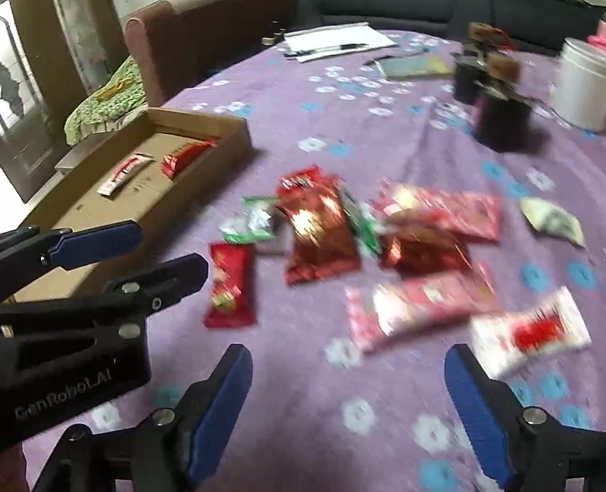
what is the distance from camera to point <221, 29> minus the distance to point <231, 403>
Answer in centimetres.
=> 119.9
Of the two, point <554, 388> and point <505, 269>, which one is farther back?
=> point <505, 269>
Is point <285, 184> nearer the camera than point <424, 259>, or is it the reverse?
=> point <424, 259>
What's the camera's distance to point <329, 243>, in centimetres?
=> 21.9
